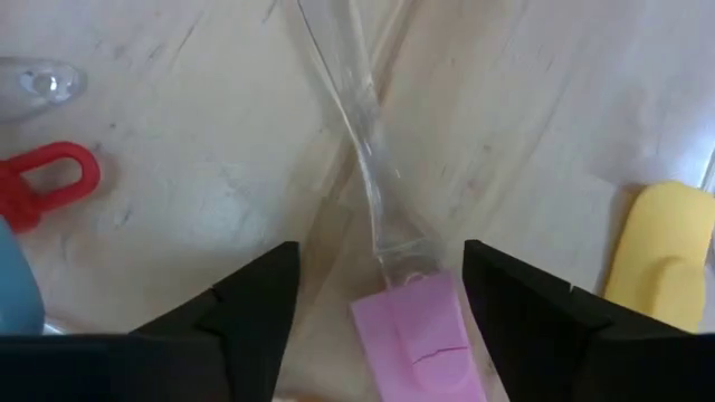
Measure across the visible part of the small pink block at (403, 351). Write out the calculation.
True span ≈ 3.2 cm
Edges: (369, 361), (466, 335)
Apparent span = √((466 − 369)² + (361 − 335)²) = 100 px
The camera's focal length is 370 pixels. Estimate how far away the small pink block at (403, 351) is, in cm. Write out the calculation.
Depth = focal length × true span ÷ apparent span = 370 × 3.2 ÷ 100 = 11.8 cm
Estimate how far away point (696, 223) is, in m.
0.126
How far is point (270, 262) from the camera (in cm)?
8.8
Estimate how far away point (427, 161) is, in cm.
12.0
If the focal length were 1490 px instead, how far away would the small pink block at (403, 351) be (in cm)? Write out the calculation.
Depth = focal length × true span ÷ apparent span = 1490 × 3.2 ÷ 100 = 47.7 cm
